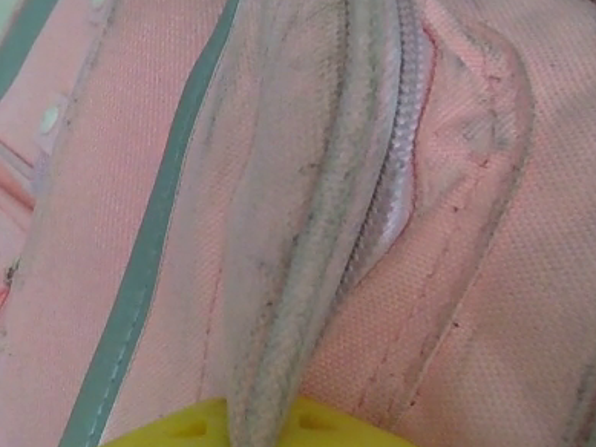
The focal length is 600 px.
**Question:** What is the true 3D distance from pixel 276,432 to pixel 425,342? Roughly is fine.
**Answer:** 3 centimetres.

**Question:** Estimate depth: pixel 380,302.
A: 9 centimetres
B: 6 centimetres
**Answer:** A

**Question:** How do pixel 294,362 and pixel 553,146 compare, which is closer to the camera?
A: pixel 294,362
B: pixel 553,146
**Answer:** A

